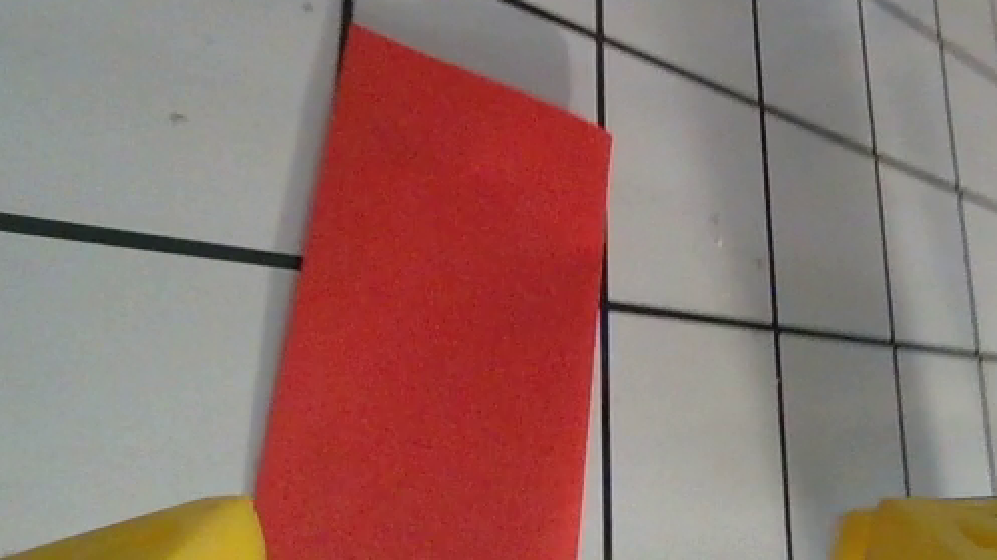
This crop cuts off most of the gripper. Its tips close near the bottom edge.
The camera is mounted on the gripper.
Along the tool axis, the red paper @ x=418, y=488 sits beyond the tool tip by 9.4 centimeters.
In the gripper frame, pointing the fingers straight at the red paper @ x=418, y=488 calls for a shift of 3.8 centimeters to the left and 8.1 centimeters down.
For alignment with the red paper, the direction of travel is left.
